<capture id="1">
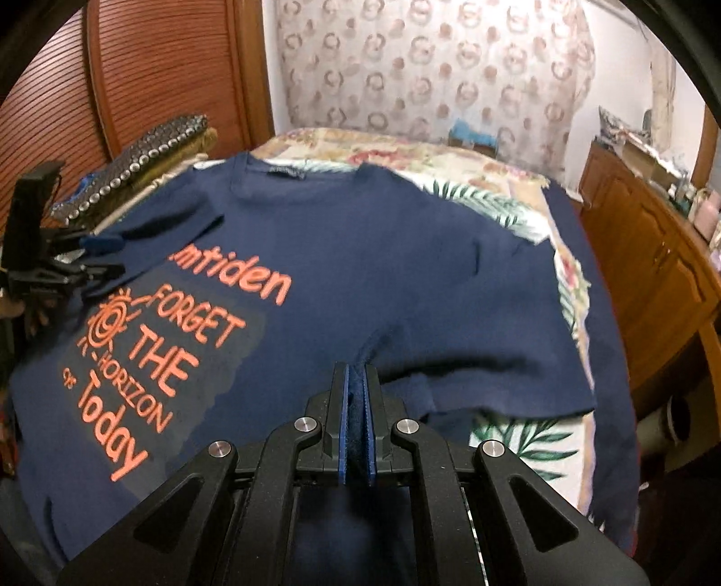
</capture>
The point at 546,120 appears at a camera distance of 1.210 m.
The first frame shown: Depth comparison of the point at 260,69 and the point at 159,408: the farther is the point at 260,69.
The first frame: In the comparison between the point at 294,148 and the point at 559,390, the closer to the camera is the point at 559,390.
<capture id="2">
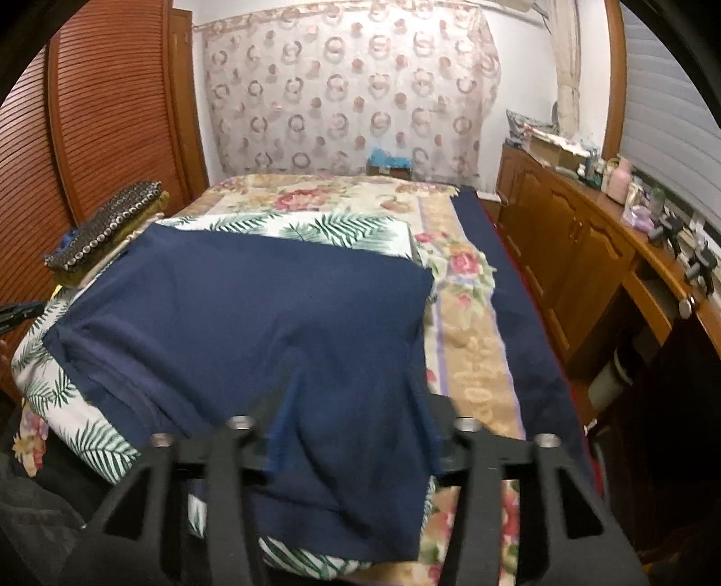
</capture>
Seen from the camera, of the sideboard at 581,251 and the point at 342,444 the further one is the sideboard at 581,251.
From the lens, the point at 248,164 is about 2.070 m away.
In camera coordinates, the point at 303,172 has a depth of 2.088 m.
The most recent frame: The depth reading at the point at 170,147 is 1.056 m.
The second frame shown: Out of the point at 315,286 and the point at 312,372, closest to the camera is the point at 312,372.
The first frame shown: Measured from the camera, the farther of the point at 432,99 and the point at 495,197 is the point at 432,99.
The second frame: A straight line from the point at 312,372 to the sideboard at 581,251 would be 1.300 m long.
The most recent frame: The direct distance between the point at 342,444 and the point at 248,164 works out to 2.454 m.
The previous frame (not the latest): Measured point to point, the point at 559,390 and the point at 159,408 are 0.239 m apart.
